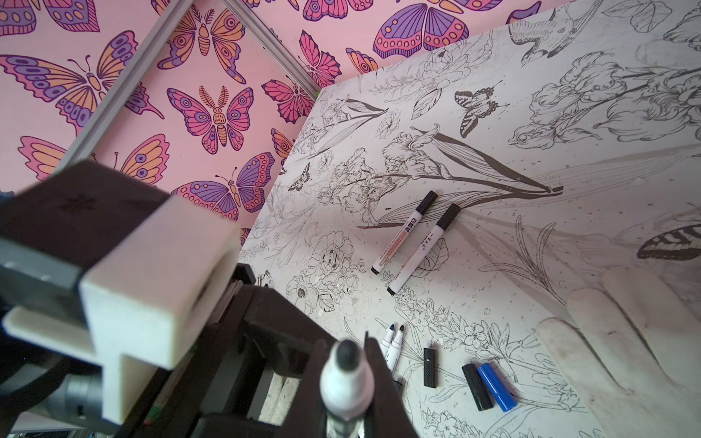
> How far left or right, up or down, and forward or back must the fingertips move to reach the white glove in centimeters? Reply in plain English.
The gripper-frame move from the fingertips to the white glove is 20.8 cm right, 9.2 cm down and 4.6 cm forward.
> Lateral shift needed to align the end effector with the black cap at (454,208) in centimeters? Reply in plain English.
Laterally, the black cap at (454,208) lies away from the gripper tips by 13.9 cm right.
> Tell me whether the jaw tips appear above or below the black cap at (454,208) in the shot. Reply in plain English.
In the shot, the jaw tips are below the black cap at (454,208).
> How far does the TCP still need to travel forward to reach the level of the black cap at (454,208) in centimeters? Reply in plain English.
Along the tool axis, the black cap at (454,208) sits beyond the tool tip by 22.5 cm.
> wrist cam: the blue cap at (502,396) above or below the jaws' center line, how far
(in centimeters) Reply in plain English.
On the wrist cam picture, the blue cap at (502,396) is away from where the fingers aim, vertically, by 14.0 cm down.
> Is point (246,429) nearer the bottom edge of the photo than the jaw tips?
Yes.
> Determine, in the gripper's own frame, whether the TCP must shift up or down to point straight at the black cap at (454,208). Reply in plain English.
For pointing at the black cap at (454,208), the required vertical shift in the gripper frame is down.
